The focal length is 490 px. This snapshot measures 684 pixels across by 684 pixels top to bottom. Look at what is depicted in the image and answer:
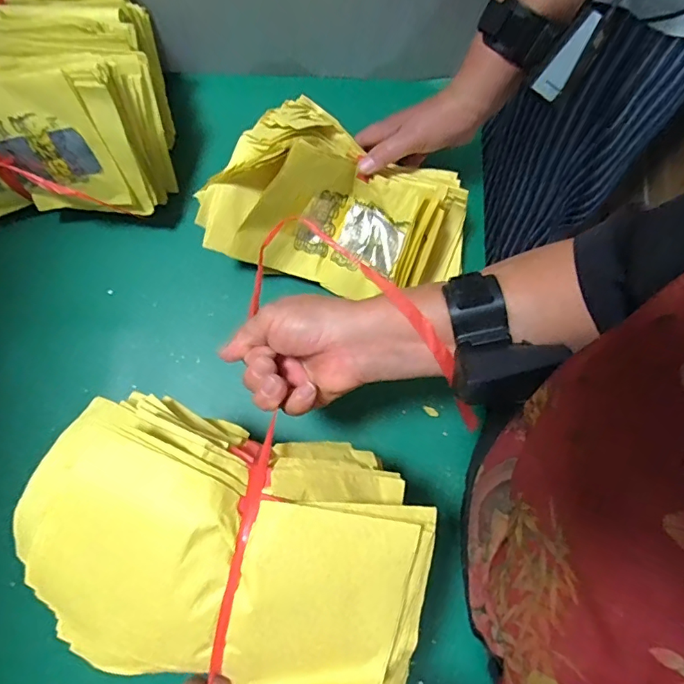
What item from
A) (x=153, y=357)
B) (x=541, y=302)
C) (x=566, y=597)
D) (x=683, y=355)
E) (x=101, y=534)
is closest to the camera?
(x=683, y=355)

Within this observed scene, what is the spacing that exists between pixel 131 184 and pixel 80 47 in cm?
12.0

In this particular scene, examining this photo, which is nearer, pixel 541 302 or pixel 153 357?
pixel 541 302

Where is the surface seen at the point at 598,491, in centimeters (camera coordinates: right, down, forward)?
(10.6, 6.2, 20.1)

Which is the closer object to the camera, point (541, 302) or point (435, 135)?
point (541, 302)

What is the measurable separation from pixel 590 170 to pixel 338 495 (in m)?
0.795

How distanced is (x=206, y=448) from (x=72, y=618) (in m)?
0.127

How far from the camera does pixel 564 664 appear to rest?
0.666 ft

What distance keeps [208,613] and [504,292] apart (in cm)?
26.2

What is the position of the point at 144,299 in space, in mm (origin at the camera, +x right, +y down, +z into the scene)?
(-214, -46, 531)

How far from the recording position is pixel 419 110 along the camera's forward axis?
17.84 inches

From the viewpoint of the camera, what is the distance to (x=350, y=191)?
492 mm

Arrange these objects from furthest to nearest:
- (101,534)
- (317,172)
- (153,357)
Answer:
1. (153,357)
2. (317,172)
3. (101,534)

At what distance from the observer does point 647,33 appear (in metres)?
0.570

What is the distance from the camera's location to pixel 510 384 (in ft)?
0.936

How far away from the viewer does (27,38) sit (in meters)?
0.431

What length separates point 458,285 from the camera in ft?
1.073

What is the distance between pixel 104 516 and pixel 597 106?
0.804 meters

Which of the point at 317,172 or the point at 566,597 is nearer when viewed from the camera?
the point at 566,597

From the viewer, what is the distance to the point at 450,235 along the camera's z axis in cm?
50.3

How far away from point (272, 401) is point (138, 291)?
0.275m

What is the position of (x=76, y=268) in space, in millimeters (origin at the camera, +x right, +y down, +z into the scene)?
(-292, -81, 537)

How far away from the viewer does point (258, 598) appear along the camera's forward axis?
27.1cm
